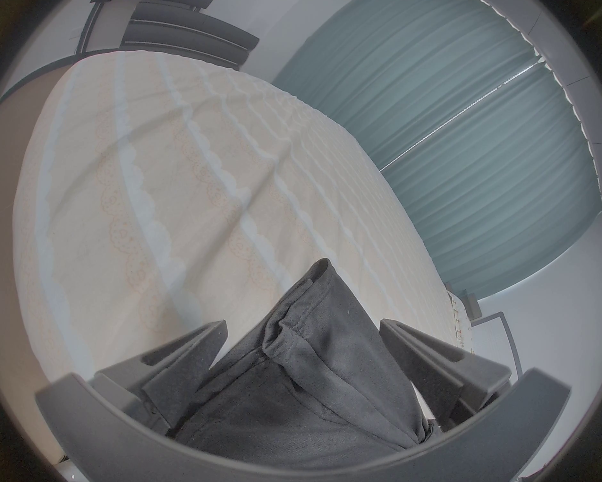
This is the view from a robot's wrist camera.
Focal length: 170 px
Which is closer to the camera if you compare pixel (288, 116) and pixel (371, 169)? pixel (288, 116)
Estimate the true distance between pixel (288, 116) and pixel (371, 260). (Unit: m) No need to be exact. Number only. 0.38
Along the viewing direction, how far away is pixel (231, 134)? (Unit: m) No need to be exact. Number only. 0.18
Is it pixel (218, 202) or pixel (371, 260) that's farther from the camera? pixel (371, 260)
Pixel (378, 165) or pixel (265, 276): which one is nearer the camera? pixel (265, 276)
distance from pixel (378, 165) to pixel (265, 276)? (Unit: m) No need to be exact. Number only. 1.63
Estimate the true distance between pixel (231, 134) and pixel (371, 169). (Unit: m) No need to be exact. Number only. 0.77
